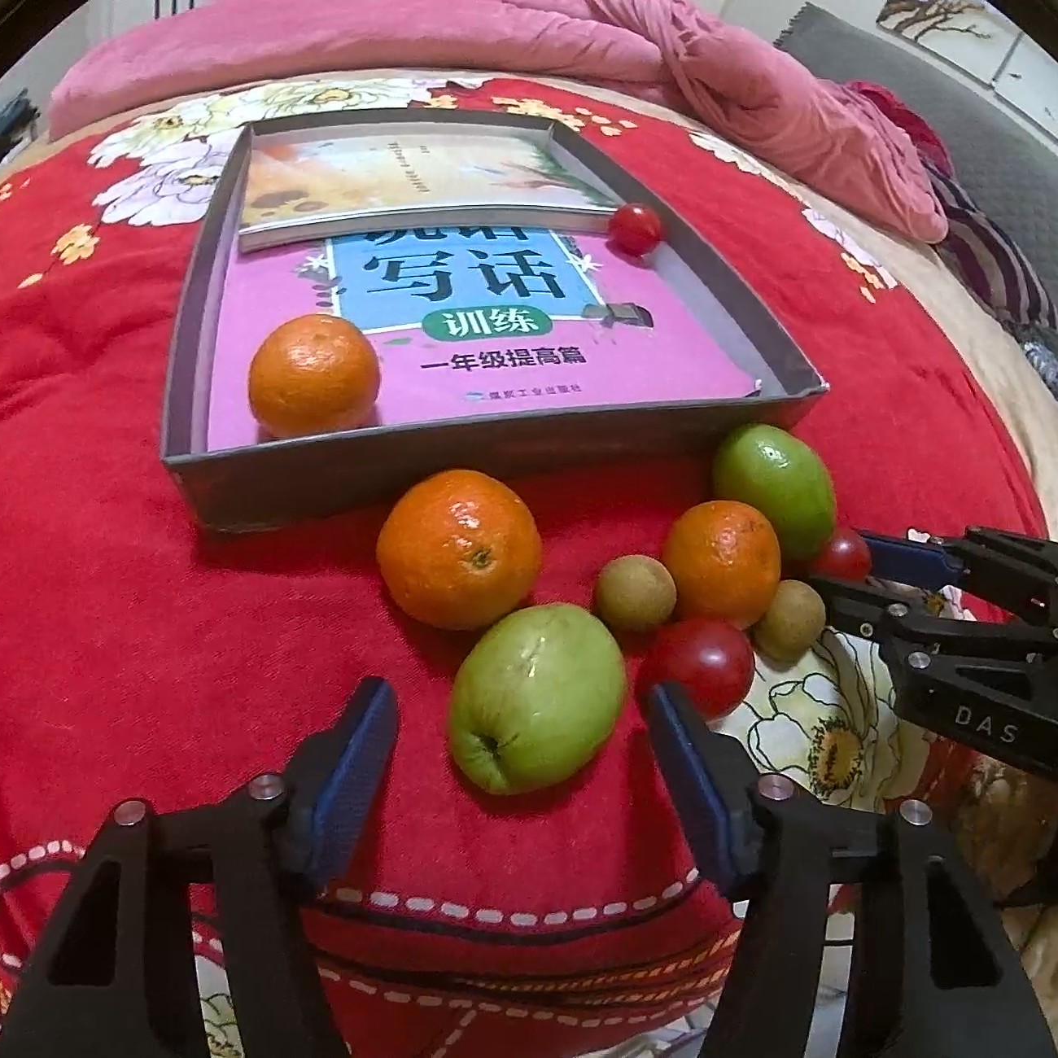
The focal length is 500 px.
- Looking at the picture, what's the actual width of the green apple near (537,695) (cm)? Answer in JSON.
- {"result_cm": 4.8}
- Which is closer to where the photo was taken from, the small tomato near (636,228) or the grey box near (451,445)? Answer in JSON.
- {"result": "grey box"}
